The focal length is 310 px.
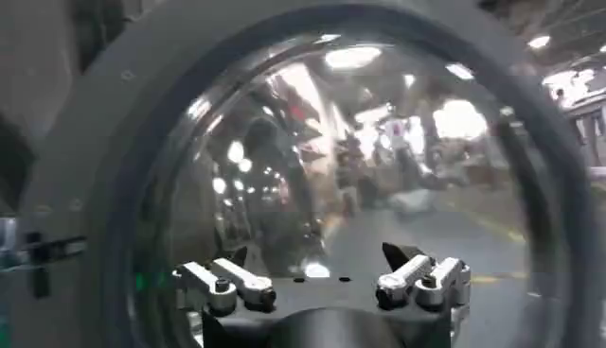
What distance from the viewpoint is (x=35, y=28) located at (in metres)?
0.294

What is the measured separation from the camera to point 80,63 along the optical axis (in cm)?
33.3

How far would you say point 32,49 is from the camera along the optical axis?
0.284 m

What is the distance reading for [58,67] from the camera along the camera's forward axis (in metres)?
0.304

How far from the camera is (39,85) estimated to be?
0.913 ft
